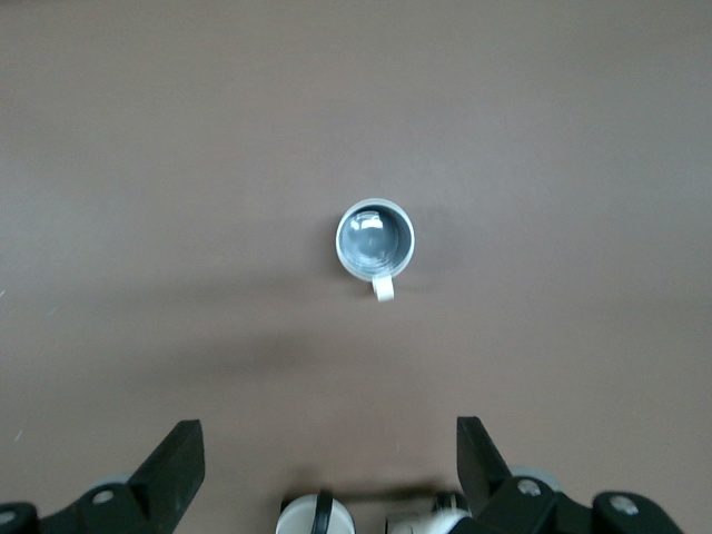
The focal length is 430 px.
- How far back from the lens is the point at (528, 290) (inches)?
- 21.6 inches.
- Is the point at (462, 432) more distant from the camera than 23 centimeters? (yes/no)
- No.
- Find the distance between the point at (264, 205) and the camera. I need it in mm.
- 533 millimeters.
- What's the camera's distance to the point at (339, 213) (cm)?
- 53.6 centimeters.
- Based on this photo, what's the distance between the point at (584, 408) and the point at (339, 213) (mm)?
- 410 millimeters.
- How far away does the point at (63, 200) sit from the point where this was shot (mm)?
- 528 millimeters.
